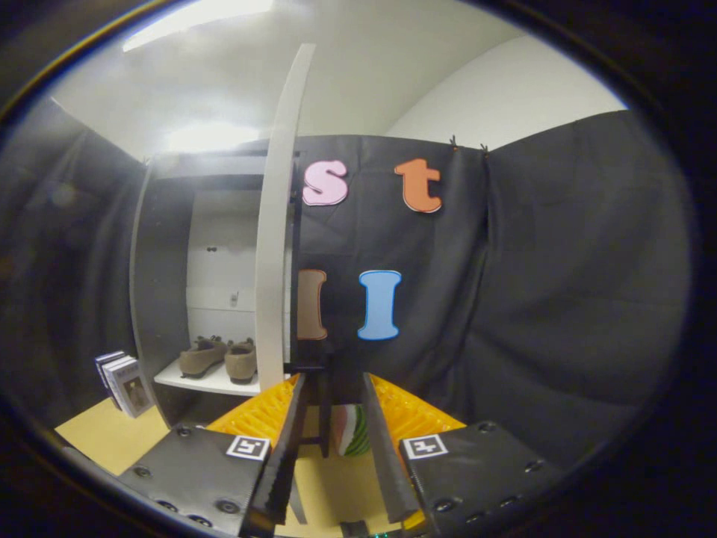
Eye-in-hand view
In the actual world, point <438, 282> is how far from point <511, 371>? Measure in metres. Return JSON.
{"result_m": 0.48}
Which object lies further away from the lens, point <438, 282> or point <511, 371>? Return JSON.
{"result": "point <438, 282>"}
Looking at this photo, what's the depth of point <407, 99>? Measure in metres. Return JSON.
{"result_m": 1.50}
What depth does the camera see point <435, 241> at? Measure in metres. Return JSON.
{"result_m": 0.92}
